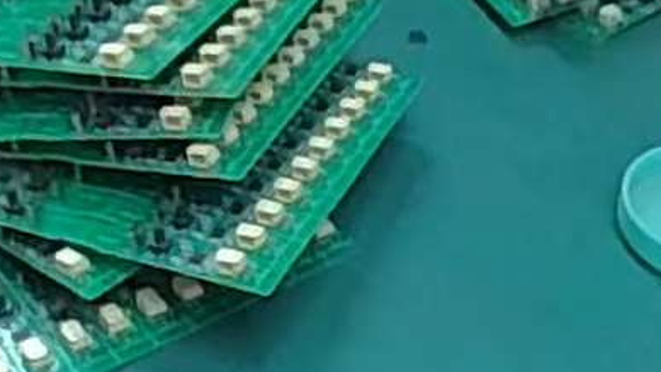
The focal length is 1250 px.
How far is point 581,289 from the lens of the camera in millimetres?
440

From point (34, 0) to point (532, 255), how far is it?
0.20 meters

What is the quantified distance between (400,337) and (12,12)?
0.18 m

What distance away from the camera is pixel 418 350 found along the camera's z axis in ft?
1.35

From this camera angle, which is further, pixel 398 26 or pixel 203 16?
pixel 398 26

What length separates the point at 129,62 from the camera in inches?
16.05

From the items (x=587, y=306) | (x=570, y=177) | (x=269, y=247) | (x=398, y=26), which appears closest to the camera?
(x=269, y=247)

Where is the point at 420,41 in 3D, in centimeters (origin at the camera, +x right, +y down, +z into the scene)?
(3.9, -6.3, 54.7)

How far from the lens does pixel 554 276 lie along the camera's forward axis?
447 mm

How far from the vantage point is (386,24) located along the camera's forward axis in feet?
1.73

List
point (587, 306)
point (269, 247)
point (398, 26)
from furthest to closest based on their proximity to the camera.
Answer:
point (398, 26) > point (587, 306) > point (269, 247)

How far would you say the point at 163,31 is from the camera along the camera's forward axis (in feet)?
1.38

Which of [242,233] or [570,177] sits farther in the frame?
[570,177]

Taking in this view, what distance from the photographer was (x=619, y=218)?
0.46 m

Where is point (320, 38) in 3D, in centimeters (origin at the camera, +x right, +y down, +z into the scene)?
(-0.4, -5.6, 47.6)

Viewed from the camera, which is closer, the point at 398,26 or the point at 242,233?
the point at 242,233

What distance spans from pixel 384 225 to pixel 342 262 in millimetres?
24

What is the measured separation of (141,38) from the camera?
1.365 feet

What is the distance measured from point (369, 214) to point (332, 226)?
1.8 centimetres

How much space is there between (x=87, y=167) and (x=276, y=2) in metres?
0.09

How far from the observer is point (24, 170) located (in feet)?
1.41

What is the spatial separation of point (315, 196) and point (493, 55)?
15.8 cm

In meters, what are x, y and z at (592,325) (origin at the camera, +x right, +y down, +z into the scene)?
(0.090, 0.048, 0.427)
